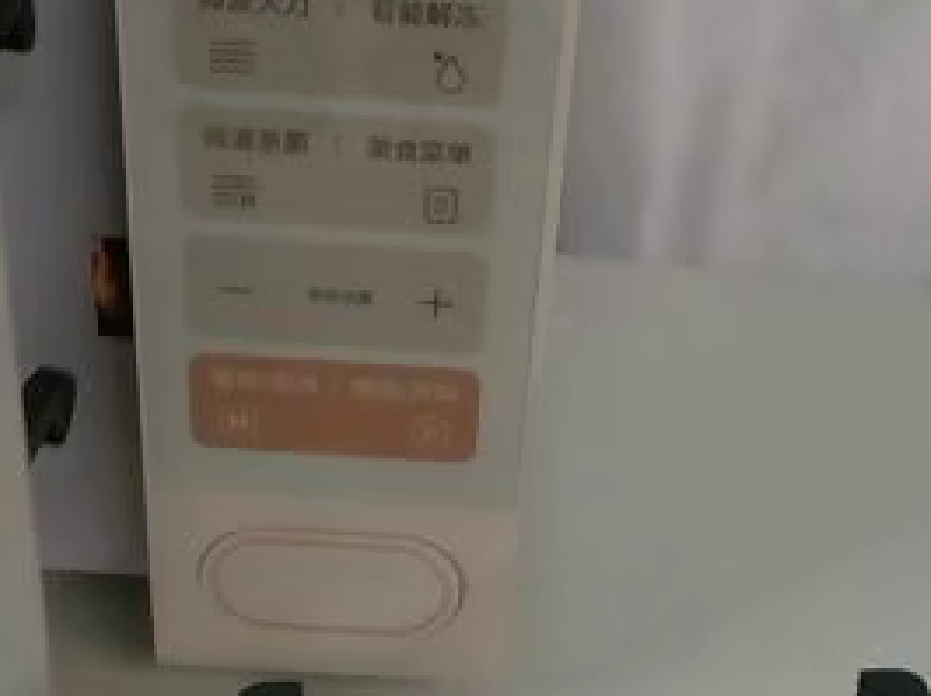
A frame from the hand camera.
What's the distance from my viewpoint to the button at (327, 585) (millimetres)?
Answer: About 342 mm from the camera.
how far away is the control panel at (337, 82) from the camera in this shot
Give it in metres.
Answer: 0.277 m.
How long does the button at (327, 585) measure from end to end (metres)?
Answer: My estimate is 0.065 m.
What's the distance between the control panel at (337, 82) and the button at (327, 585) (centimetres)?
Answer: Best guess: 13.4 cm.
